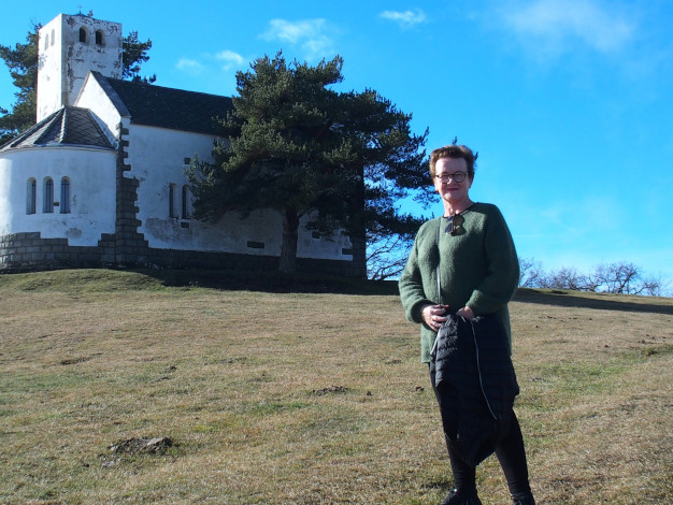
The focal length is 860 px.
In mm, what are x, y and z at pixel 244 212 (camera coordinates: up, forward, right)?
(1570, 33152, -3580)

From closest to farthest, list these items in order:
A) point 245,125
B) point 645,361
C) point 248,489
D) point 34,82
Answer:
point 248,489, point 645,361, point 245,125, point 34,82

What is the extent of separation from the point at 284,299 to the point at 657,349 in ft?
42.4

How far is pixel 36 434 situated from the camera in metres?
8.92

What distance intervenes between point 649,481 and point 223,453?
3.68 metres

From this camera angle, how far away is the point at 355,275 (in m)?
38.8

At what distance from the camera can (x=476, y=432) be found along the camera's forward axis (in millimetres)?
5521

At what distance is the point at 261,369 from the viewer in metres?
12.8

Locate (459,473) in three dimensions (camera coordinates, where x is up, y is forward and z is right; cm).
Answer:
(-152, 600, 85)

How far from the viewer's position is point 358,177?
32.2 metres

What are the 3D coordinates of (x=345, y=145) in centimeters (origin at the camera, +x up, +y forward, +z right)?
(378, 3024, 31)

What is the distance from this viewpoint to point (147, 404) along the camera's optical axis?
10.4 meters

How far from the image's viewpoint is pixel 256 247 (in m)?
36.1

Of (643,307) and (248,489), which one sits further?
(643,307)

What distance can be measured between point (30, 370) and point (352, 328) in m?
6.87

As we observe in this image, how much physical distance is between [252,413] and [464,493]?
4162 millimetres

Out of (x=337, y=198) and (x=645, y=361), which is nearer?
(x=645, y=361)

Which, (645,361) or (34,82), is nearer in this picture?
(645,361)

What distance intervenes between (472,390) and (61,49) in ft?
117

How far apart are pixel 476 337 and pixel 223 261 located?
97.5 feet

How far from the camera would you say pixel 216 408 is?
1000 centimetres

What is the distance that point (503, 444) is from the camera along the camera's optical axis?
561 cm

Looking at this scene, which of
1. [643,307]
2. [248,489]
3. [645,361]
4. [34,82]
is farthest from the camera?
[34,82]
